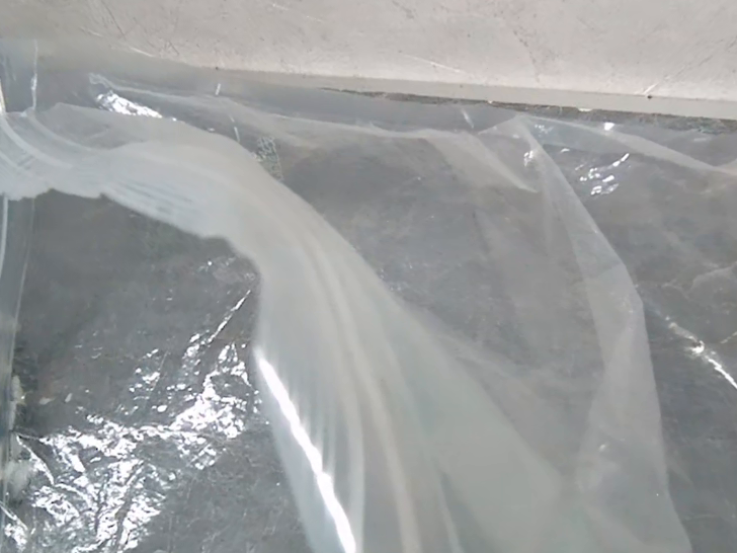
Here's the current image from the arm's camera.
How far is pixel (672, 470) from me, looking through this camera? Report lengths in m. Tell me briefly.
Estimated at 0.283 m.

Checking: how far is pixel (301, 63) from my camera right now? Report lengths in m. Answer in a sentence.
It's roughly 0.552 m from the lens.

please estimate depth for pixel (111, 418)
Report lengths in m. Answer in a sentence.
The camera is 0.366 m from pixel (111, 418).

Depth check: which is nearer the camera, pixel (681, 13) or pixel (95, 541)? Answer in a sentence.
That would be pixel (95, 541).

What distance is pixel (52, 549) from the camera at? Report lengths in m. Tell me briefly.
Around 0.328 m.

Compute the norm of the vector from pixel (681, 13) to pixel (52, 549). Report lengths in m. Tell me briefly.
Roughly 0.439 m in a straight line.

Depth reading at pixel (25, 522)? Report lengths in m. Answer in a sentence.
That's 0.340 m.

